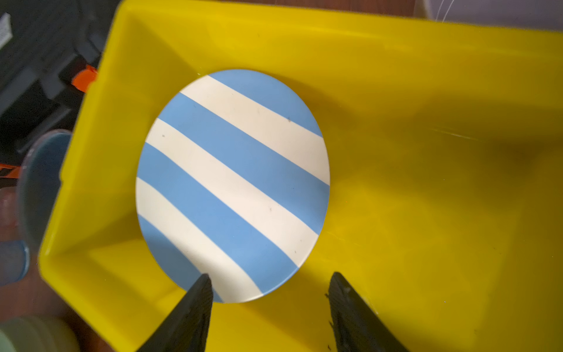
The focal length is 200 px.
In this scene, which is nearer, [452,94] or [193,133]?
[452,94]

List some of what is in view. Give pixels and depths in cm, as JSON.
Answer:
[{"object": "yellow bin", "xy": [427, 76], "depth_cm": 11.3}]

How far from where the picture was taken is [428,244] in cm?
16.5

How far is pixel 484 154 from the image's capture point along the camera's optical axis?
157 mm

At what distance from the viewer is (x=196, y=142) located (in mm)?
204

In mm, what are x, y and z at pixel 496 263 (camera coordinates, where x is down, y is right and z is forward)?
(66, 174, 151)

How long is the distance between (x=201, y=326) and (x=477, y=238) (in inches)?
8.15

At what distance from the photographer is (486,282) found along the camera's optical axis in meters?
0.152

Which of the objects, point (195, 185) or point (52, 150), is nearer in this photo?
point (195, 185)

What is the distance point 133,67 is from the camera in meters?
0.185

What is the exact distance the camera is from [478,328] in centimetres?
15.1

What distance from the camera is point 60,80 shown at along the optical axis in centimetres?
23.6

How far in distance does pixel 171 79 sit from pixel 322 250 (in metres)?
0.232

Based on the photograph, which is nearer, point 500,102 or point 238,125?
point 500,102

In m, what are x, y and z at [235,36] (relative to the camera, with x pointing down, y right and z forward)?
(-0.095, -0.026, 0.148)

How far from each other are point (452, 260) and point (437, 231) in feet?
0.075

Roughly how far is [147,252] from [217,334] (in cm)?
12.4

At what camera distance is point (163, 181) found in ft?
0.693
